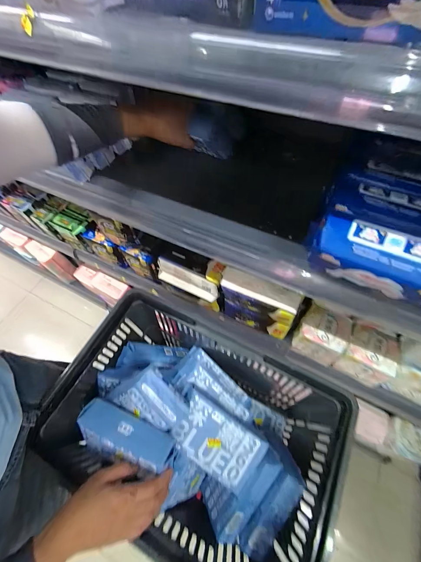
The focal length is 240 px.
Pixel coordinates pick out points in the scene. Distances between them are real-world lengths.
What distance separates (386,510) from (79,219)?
5.441 ft

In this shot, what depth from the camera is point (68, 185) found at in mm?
476

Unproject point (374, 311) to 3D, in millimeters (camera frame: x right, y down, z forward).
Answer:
(228, 42, 338)

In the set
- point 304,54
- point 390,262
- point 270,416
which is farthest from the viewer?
point 270,416

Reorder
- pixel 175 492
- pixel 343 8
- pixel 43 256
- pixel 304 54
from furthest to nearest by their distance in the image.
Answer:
pixel 43 256
pixel 175 492
pixel 304 54
pixel 343 8

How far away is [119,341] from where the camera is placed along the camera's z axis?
1.720 feet

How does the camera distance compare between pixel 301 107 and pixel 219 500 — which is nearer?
pixel 301 107

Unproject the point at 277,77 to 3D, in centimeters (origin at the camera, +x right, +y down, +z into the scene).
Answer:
(5.0, -15.3, 18.2)

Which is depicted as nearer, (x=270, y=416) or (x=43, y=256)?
(x=270, y=416)

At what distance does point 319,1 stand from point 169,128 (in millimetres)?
285

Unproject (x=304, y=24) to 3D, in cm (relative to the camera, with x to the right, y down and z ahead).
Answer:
(6.3, -17.1, 16.2)

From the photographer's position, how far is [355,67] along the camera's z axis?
162 mm

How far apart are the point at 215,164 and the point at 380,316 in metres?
0.44

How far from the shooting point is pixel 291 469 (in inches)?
16.12

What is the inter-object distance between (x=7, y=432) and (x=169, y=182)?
53.7 centimetres

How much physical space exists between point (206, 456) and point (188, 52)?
0.50 metres

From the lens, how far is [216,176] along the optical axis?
560mm

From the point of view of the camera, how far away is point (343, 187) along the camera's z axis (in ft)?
1.05

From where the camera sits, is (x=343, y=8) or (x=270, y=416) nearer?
(x=343, y=8)

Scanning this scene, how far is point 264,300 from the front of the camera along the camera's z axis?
1.632ft

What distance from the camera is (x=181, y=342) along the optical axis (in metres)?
0.59

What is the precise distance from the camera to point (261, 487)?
39.8cm

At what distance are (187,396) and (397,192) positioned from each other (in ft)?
1.37
